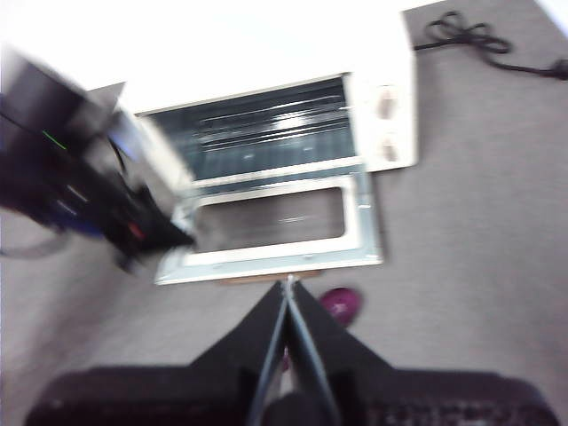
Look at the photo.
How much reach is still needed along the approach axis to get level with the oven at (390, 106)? 0.368m
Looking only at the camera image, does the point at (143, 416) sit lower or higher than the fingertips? Lower
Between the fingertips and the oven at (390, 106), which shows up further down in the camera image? The fingertips
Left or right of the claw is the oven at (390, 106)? Right
